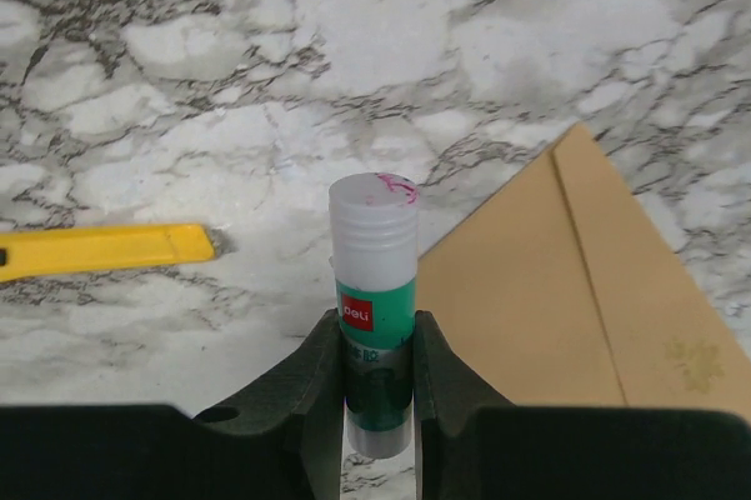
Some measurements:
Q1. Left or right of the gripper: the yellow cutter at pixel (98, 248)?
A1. Confirmed: left.

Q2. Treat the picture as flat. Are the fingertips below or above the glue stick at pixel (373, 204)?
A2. The fingertips appear below the glue stick at pixel (373, 204) in the picture.

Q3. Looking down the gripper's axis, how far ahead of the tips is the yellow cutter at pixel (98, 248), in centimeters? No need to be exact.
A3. About 3 centimeters.

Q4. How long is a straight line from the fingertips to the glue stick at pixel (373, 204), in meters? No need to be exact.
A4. That's about 0.06 meters.

